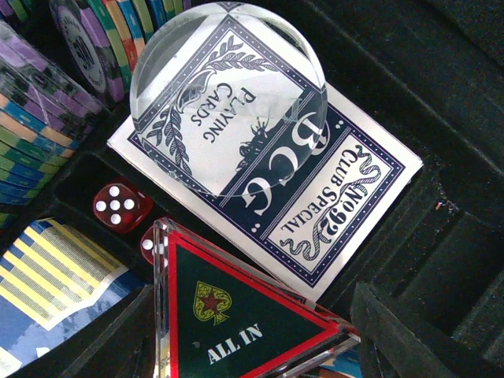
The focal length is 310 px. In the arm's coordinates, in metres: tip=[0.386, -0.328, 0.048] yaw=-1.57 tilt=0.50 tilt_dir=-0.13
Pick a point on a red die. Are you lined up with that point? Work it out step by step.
Red die: at (120, 205)
Where the gripper would land: (257, 304)
Gap right in the image ~ -0.047 m
Gap up in the image ~ 0.031 m
Image right, in the arm's axes = (cos(yaw), sin(yaw)) = (cos(-1.57), sin(-1.57)) = (0.001, -1.000)
Image up, in the arm's axes = (-sin(yaw), cos(yaw)) = (1.000, 0.001)
Move = gap right * image right + gap up * image up = -0.047 * (0.001, -1.000) + 0.031 * (1.000, 0.001) = (0.031, 0.047) m
New position = tip + move = (0.386, -0.328) + (0.031, 0.047) = (0.417, -0.281) m
Length of the move = sqrt(0.031**2 + 0.047**2) = 0.056 m
Lined up (within 0.02 m)? 0.056 >= 0.02, so no
